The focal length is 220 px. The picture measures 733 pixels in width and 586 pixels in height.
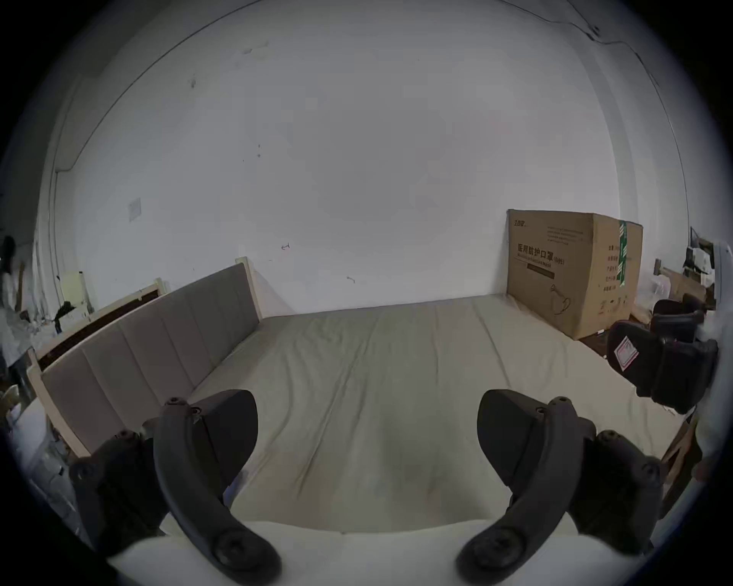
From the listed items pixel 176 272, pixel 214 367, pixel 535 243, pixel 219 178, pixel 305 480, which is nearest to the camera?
pixel 305 480

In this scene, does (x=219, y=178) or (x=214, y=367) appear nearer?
(x=214, y=367)

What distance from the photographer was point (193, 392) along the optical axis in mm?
577

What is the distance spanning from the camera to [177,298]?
0.592m

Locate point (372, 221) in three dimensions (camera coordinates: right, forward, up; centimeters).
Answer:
(2.8, 105.7, 36.6)

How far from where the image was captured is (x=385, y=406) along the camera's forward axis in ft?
1.698

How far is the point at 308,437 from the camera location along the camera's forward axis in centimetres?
43.9

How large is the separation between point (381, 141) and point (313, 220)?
1.770 feet

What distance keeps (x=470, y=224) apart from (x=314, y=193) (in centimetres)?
83.5

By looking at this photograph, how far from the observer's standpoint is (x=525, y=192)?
37.88 inches

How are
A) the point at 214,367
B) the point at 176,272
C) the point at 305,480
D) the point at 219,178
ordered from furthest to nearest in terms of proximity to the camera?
the point at 176,272, the point at 219,178, the point at 214,367, the point at 305,480

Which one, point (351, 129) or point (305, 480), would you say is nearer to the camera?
point (305, 480)

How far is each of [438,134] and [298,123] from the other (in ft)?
2.411

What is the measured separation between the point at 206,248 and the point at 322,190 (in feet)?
2.672

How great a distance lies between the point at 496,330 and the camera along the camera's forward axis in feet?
2.534

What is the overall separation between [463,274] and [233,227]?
1.338 m

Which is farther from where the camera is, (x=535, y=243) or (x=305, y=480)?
(x=535, y=243)

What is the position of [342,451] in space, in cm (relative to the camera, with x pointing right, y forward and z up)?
(-5.4, 39.7, -35.0)

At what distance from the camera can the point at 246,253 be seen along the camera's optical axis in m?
1.114

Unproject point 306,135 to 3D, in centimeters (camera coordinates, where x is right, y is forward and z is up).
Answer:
(-31.3, 90.3, 82.3)

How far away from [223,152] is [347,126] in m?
0.739

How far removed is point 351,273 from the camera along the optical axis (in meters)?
1.147

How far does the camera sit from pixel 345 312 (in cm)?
114.3
